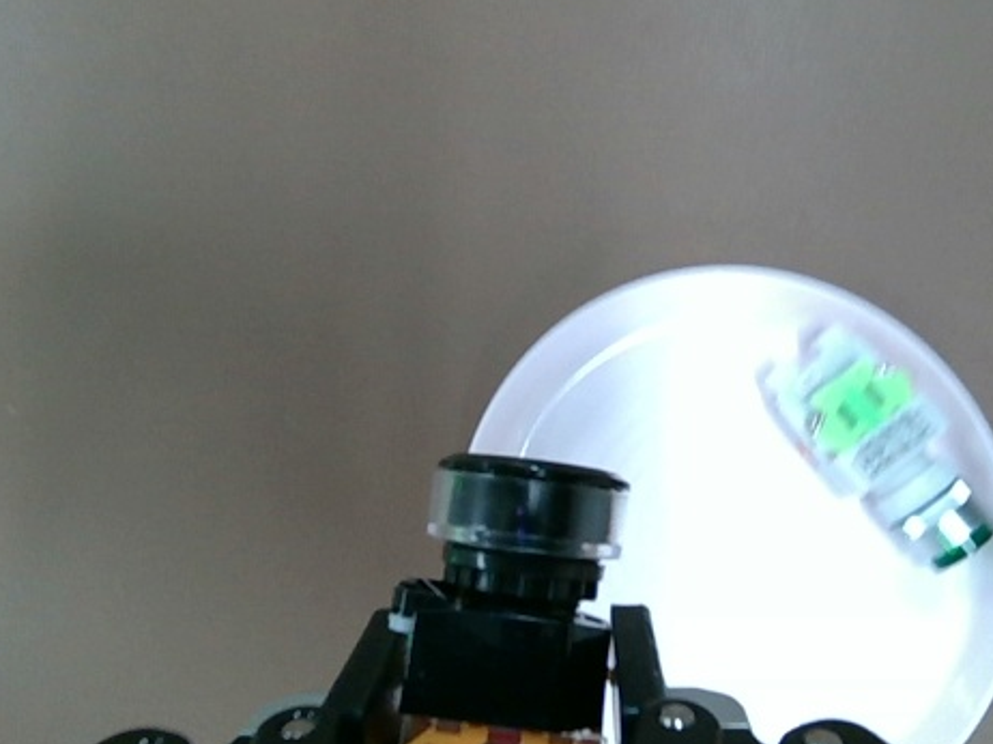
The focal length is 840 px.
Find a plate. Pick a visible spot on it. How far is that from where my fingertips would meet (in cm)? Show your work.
Where the fingertips would meet: pixel (508, 650), depth ≈ 16.4 cm
Plate: pixel (789, 607), depth ≈ 27.9 cm
Forward = object depth - fingertip depth = 27.9 - 16.4 = 11.5 cm
Right of the fingertips ≈ 8.7 cm
Down from the fingertips ≈ 2.8 cm
Straight-line distance = √(forward² + right² + down²) = √(11.5² + 8.7² + 2.8²) = 14.7 cm
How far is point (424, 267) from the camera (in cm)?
32.6
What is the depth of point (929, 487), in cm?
26.3
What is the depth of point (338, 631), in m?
0.29
